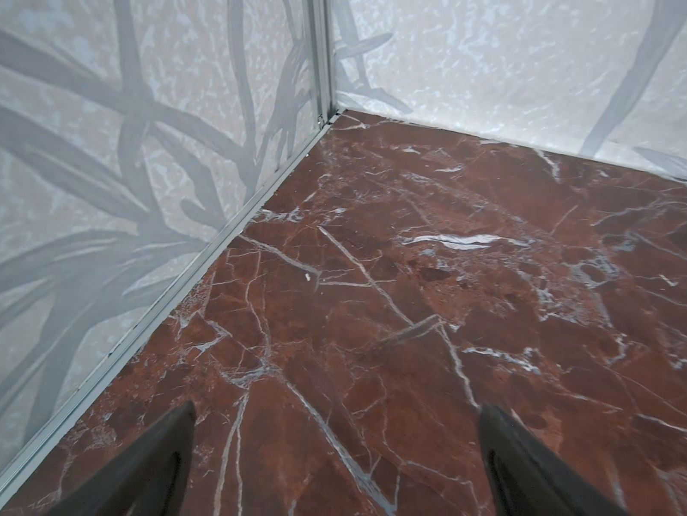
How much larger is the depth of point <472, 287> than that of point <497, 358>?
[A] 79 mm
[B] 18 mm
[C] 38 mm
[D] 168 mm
C
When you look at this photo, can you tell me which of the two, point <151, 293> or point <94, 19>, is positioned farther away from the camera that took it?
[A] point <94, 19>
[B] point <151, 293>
B
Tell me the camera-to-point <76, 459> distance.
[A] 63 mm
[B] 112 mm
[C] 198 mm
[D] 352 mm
C
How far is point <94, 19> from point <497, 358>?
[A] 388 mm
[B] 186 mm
A
